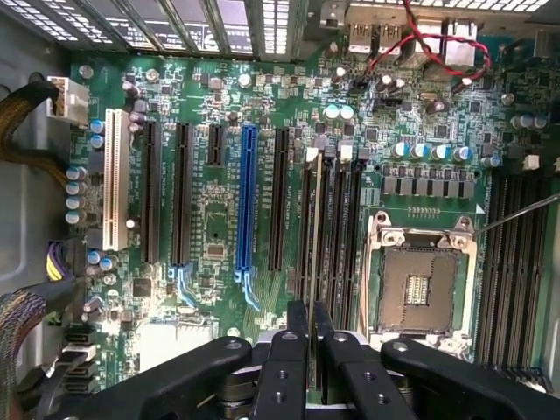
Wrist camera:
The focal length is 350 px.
How far is the surface at (192, 269) from where the picture was taken (m)? Leave out the unit. 0.224
Please tell me the depth of the processor socket as seen from the camera. I need it in m. Leave out the unit. 0.227
how far away is the surface at (453, 179) from the camera in this shot
I need it in m. Leave out the unit. 0.222
